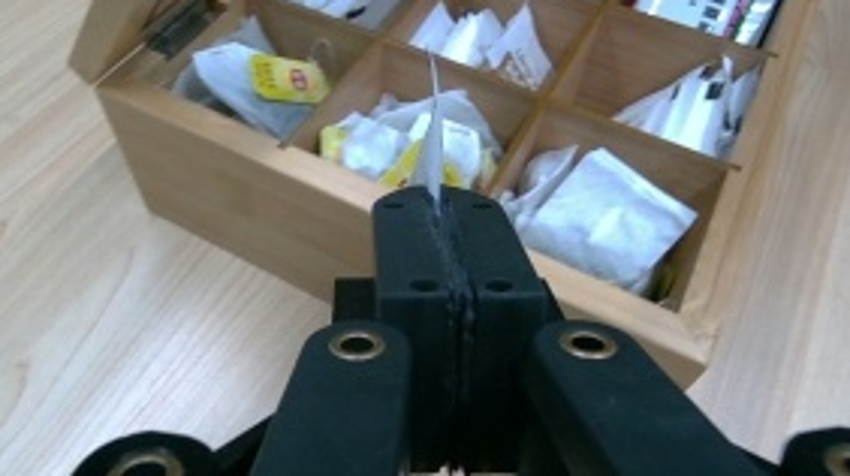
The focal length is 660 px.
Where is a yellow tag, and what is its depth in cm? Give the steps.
Pixel: (290, 82)
Edge pixels: (254, 78), (324, 78)
Apparent size = 324 - 254 = 70 px
Physical size ≈ 2.9 cm
Depth = focal length · physical size / apparent size = 660 · 2.9 / 70 = 27.3 cm
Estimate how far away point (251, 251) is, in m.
0.276
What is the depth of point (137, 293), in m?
0.276
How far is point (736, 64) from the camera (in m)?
0.265
